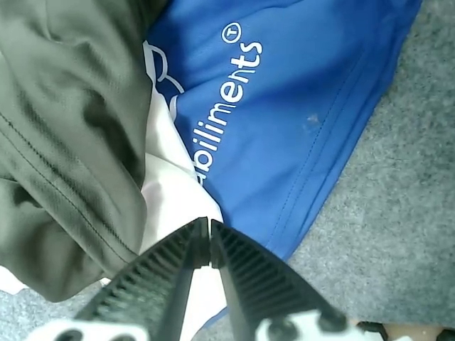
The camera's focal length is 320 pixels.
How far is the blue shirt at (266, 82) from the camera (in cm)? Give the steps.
Physical size ≈ 14.2 cm
Edge pixels: (157, 22), (360, 134)
Size in pixels = sqrt((360 - 157)^2 + (134 - 22)^2) = 232 px
Distance = focal length * physical size / size in pixels = 320 * 14.2 / 232 = 19.6 cm
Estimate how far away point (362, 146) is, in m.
0.20
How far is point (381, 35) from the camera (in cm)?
18.0
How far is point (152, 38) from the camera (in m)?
0.20
